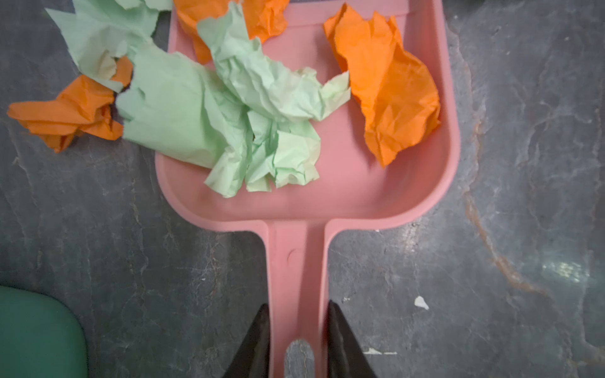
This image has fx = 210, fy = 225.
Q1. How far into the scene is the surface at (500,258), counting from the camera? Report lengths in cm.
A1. approx. 14 centimeters

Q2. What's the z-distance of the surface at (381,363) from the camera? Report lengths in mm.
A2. approx. 149 millimeters

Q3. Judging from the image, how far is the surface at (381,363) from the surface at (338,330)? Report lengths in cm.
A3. approx. 11 centimeters

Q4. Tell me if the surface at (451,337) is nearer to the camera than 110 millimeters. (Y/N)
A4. N

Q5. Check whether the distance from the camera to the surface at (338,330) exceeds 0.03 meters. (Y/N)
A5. Y

